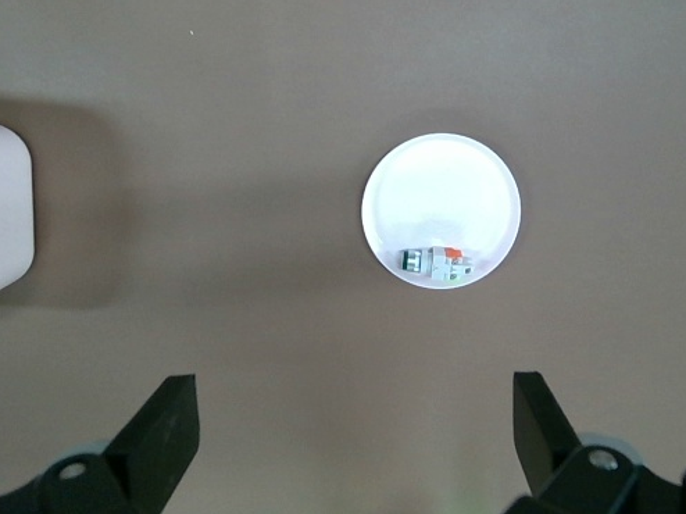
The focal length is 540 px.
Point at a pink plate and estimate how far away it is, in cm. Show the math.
Pixel: (422, 179)
Edge pixels: (361, 211), (520, 211)
Size in the image = 520 - 361 = 159 px
Physical size ~ 18.6 cm
Distance = focal length * physical size / size in the image = 540 * 18.6 / 159 = 63.2 cm
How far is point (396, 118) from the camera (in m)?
0.63
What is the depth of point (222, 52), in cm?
62.2
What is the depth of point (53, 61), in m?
0.63
